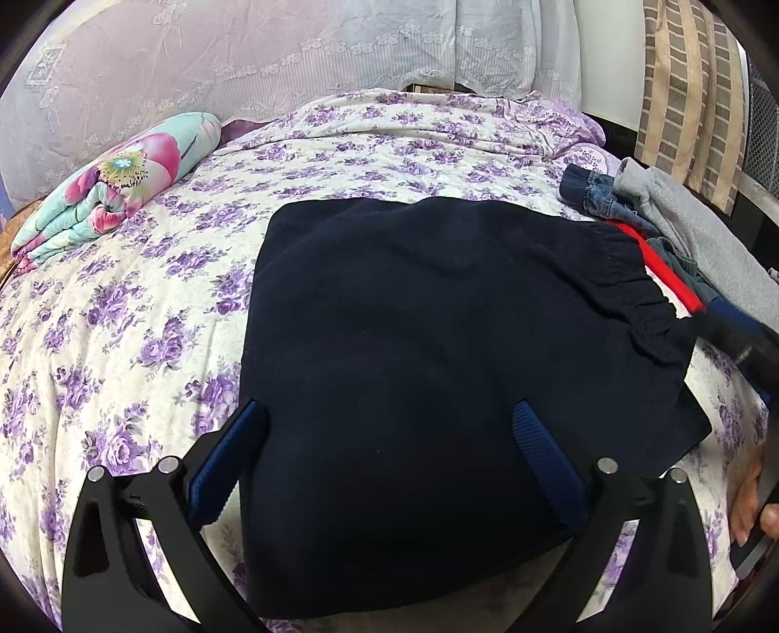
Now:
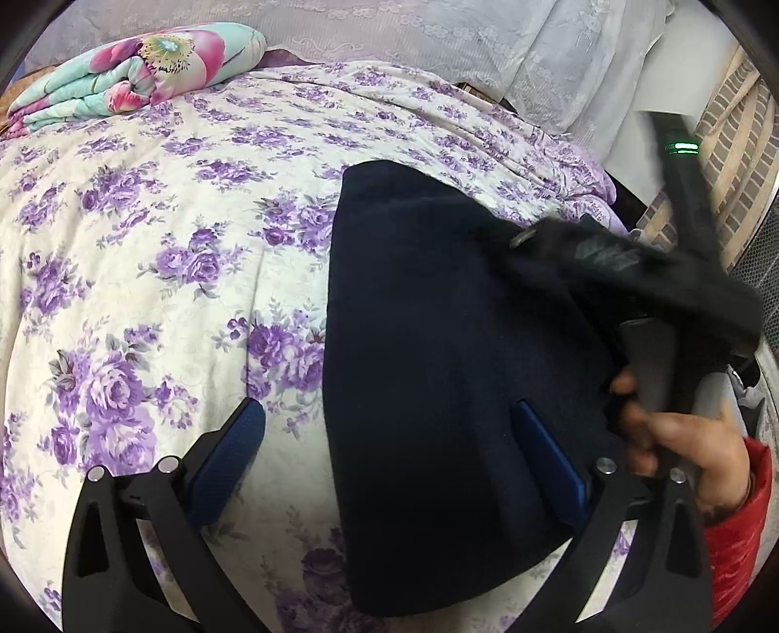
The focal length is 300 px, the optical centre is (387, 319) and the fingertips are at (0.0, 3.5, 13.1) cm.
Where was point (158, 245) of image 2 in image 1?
[141, 341]
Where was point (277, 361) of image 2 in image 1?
[219, 402]
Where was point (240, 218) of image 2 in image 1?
[199, 301]
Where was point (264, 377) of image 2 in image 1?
[210, 417]
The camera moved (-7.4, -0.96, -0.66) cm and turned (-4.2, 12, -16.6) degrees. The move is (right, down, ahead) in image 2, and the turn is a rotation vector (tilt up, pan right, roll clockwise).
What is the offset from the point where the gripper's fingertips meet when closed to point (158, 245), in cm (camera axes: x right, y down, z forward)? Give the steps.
Same point in image 1: (141, 341)
Lens distortion: too large to triangulate
Depth by eye ≈ 12.8 cm
Right of the camera ≈ -12.8 cm
Down from the camera ≈ -4.2 cm
Offset = (right, down, depth) - fingertips = (-12.8, -4.2, 12.8) - (0.0, 3.5, 13.1) = (-12.8, -7.7, -0.3) cm
Is that point where the fingertips would close? no
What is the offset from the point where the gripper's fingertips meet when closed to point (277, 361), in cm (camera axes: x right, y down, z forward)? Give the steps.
Same point in image 1: (219, 402)
Lens distortion: too large to triangulate
Depth by eye ≈ 11.9 cm
Right of the camera ≈ -4.6 cm
Down from the camera ≈ 1.7 cm
Offset = (right, down, depth) - fingertips = (-4.6, 1.7, 11.9) - (0.0, 3.5, 13.1) = (-4.6, -1.8, -1.2) cm
Is that point where the fingertips would close? no
